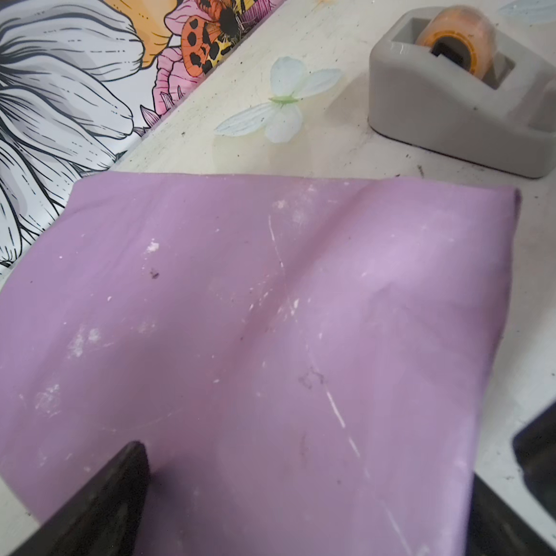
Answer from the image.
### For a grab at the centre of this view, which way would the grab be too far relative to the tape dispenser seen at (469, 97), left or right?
left

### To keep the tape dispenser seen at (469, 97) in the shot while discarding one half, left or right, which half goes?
left

